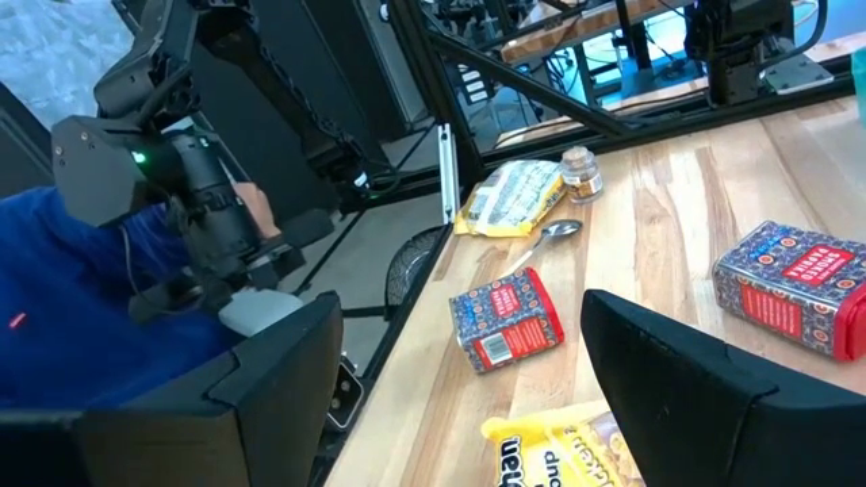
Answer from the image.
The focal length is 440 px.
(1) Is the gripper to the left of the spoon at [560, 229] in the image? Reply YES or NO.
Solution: YES
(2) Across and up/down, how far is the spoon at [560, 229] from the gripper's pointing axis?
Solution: right: 13.5 centimetres, then down: 10.5 centimetres
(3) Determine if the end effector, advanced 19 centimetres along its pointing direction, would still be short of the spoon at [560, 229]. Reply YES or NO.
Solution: YES
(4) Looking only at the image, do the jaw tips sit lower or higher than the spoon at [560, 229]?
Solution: lower
